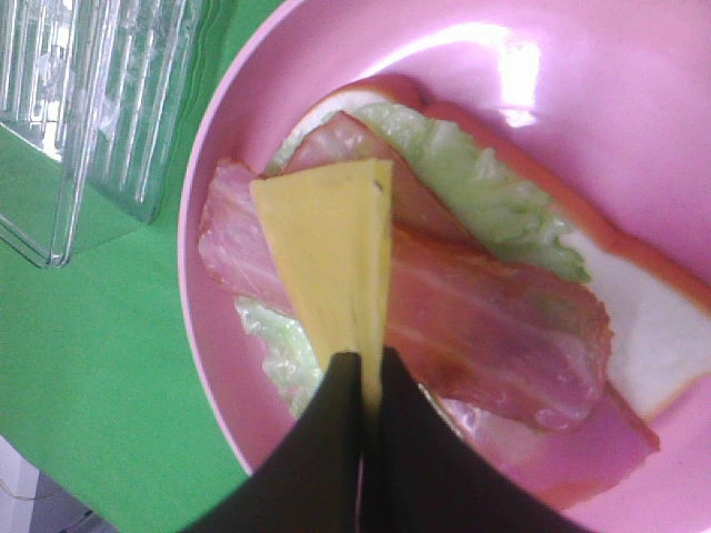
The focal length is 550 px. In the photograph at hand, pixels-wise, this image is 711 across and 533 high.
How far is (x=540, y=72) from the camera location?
15.0 cm

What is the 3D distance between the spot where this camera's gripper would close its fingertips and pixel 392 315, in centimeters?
4.0

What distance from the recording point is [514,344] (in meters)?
0.142

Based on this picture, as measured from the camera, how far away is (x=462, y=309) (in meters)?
0.146

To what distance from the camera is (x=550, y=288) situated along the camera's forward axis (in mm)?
136

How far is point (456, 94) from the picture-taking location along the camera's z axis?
16.3cm

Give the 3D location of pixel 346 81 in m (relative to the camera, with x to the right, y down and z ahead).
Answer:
(-0.003, -0.051, 0.171)

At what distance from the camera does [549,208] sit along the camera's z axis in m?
0.138

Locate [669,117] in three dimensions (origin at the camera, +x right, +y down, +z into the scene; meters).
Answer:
(0.078, -0.032, 0.139)

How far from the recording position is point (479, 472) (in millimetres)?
73

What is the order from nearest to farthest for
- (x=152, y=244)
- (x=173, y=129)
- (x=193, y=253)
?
1. (x=193, y=253)
2. (x=173, y=129)
3. (x=152, y=244)

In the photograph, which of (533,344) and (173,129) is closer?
(533,344)

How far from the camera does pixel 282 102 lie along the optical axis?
0.179m

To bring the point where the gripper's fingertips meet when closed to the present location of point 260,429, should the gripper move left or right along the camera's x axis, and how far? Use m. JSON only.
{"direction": "left", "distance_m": 0.036}

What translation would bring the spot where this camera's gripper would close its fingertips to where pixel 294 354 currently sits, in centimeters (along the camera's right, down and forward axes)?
(-2.1, 0.6, 6.8)

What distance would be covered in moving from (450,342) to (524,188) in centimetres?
4.5

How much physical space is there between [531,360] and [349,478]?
0.082m

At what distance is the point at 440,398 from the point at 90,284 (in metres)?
0.200

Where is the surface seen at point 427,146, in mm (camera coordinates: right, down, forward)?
(19, -26, 146)

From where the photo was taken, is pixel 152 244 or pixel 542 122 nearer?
pixel 542 122

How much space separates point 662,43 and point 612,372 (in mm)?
80

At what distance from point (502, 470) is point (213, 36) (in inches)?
6.93

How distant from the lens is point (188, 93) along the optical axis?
0.718 feet

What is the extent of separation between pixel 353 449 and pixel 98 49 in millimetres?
218

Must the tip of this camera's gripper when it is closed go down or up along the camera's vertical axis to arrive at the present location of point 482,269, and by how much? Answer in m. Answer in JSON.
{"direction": "up", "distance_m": 0.026}

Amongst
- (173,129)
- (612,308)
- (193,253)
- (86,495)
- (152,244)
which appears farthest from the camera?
(86,495)

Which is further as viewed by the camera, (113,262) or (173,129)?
(113,262)
